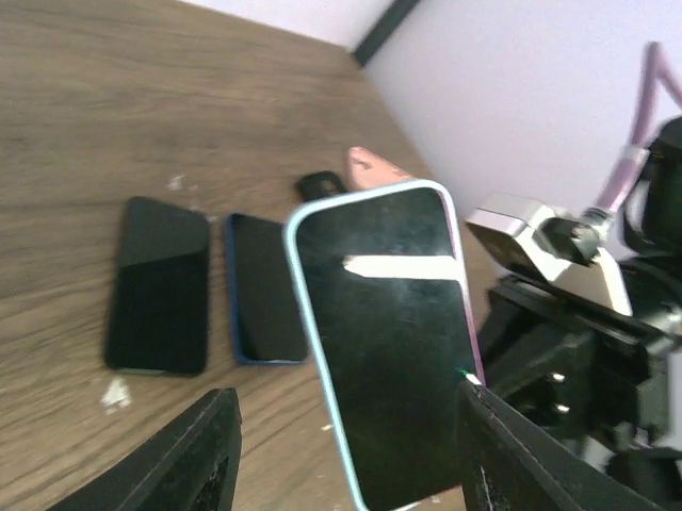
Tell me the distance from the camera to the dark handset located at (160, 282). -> roughly 319 millimeters
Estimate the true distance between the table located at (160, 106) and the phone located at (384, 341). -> roughly 371 millimeters
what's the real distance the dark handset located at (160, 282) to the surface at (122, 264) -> roughly 30 millimeters
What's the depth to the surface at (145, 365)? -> roughly 281 millimeters
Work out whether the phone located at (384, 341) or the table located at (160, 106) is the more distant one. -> the table
